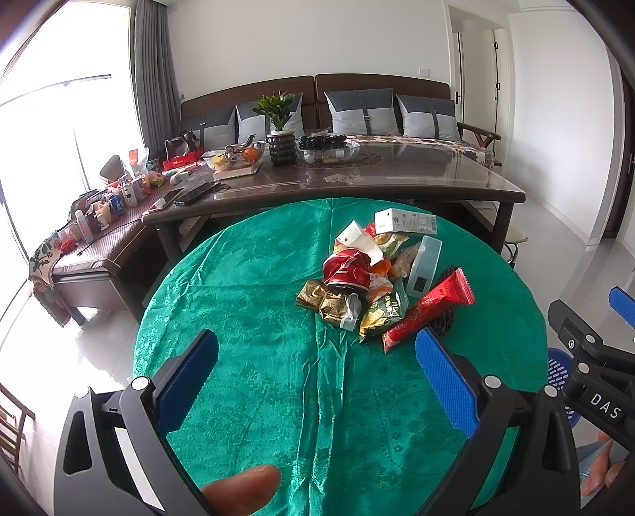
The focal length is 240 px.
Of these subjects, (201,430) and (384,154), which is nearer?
(201,430)

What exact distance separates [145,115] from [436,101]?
2528 mm

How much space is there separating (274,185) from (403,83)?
188.8 centimetres

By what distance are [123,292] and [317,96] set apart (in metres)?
1.975

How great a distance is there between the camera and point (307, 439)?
185 millimetres

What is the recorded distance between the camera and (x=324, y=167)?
77.2 cm

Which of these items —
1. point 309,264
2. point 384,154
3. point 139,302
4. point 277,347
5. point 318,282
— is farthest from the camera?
point 384,154

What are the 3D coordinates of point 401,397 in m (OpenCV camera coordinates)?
(0.086, 0.136, 0.215)

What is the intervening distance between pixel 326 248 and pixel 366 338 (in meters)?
0.208

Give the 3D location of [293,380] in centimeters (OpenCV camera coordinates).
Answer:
(-2.6, 12.3, 24.1)

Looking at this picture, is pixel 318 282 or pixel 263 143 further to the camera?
pixel 263 143

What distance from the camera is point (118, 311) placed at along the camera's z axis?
1152mm

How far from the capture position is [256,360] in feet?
0.874

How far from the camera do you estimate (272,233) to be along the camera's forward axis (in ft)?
1.639

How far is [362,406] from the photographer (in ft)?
0.697

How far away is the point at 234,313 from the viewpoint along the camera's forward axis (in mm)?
327

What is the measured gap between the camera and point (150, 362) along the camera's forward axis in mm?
257
